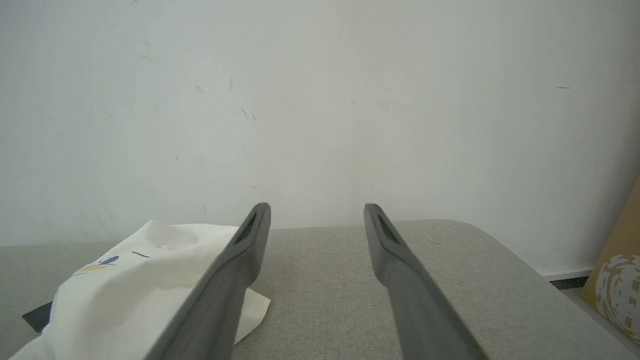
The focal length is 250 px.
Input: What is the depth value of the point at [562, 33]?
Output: approx. 437 millimeters
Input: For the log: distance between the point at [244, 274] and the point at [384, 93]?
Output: approx. 469 millimeters
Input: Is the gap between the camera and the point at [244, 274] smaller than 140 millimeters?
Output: yes
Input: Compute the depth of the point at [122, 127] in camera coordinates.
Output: approx. 491 millimeters
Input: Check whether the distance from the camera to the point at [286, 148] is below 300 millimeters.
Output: no
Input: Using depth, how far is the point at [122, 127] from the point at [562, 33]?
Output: approx. 879 millimeters
